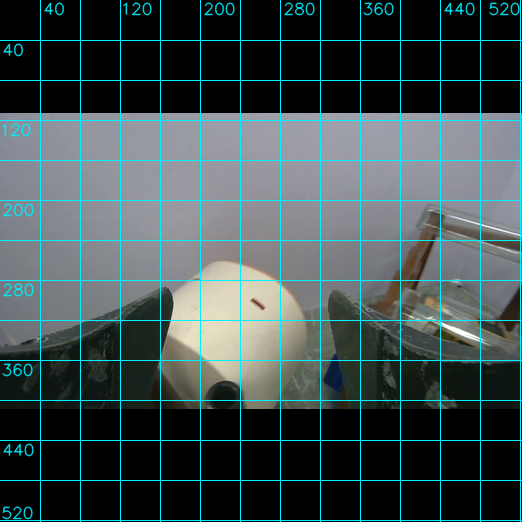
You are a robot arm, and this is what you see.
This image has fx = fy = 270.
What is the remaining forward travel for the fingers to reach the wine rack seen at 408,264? 8.0 in
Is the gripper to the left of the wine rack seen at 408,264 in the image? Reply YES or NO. YES
